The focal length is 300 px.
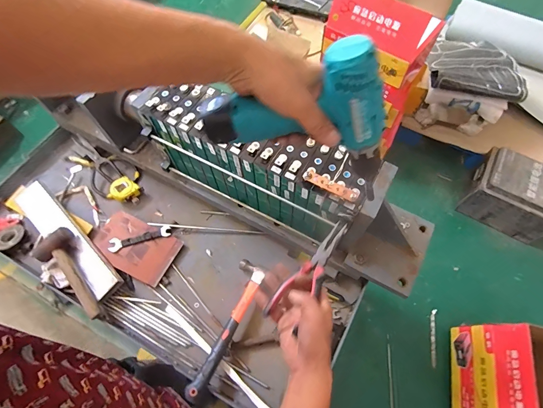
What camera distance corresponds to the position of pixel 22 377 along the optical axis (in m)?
0.216

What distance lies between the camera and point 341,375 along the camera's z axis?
1.378 meters

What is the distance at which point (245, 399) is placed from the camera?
67.4 cm

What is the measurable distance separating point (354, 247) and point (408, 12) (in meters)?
0.823

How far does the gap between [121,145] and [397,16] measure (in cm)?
97.0

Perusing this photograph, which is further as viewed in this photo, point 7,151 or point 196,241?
point 7,151

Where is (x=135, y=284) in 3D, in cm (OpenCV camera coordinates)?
(-34.7, 20.8, 78.4)

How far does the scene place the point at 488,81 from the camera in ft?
4.584

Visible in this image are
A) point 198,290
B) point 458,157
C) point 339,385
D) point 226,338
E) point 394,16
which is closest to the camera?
point 226,338

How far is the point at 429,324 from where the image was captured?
134.3 cm

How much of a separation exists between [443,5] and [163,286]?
1.378m

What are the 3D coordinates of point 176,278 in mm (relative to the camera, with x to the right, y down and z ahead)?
(-247, 196, 791)

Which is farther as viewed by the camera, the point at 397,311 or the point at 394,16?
the point at 397,311

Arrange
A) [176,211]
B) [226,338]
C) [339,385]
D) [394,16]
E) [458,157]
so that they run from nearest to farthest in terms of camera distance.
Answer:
[226,338] < [176,211] < [394,16] < [339,385] < [458,157]

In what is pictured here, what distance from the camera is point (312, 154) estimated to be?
60.4 cm

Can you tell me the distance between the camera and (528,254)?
147.3 cm

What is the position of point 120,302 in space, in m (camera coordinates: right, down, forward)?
(-0.372, 0.244, 0.752)

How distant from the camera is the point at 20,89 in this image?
25.3 cm

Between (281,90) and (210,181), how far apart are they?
535 mm

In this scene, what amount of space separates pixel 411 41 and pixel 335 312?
93.4 centimetres

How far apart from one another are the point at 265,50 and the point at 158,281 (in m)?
0.668

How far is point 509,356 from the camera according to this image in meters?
0.970

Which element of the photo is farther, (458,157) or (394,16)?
(458,157)
